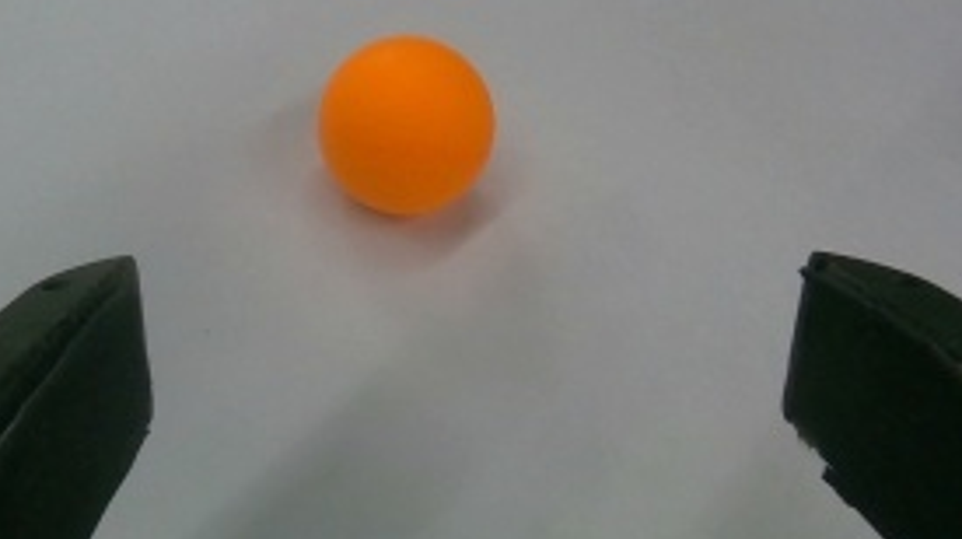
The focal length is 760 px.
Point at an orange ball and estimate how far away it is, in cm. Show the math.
Position in the image: (404, 110)
Endpoints: (366, 46), (446, 206)
Apparent size = sqrt((446 - 366)^2 + (206 - 46)^2) = 179 px
Real size ≈ 3.8 cm
Distance = focal length * real size / apparent size = 760 * 3.8 / 179 = 16.1 cm
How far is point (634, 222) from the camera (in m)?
0.191
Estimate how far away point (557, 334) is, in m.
0.168
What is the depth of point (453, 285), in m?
0.173
